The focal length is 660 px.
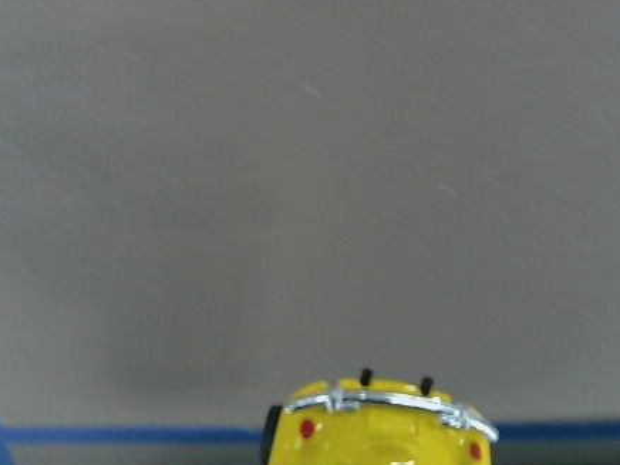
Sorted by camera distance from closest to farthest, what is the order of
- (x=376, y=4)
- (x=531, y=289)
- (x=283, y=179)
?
(x=376, y=4)
(x=283, y=179)
(x=531, y=289)

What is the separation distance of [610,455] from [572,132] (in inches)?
5.84

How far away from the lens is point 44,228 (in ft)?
0.696

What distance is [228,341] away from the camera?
0.779ft

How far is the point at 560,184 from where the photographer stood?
0.204 m

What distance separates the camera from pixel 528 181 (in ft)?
0.667

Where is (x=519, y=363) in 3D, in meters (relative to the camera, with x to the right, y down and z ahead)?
(0.077, 0.048, 0.242)

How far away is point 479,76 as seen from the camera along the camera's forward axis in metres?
0.186

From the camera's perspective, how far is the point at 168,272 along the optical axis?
221 mm

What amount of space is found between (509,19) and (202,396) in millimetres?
170

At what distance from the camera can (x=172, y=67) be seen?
0.607ft

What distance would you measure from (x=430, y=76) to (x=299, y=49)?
3.7 cm

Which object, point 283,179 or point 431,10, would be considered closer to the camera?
point 431,10

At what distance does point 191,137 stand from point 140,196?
1.07 inches

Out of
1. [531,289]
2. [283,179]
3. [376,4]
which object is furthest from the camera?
[531,289]

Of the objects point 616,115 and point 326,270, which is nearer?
point 616,115

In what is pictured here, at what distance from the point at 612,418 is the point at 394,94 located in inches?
6.36

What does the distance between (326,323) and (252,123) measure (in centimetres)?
7.9

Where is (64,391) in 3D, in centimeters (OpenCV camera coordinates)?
(-9.5, 6.2, 25.1)

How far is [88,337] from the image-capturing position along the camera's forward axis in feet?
0.774

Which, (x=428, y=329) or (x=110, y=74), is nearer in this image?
(x=110, y=74)

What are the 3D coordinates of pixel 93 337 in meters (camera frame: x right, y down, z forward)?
(-0.079, 0.038, 0.236)

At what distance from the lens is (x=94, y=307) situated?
0.229m
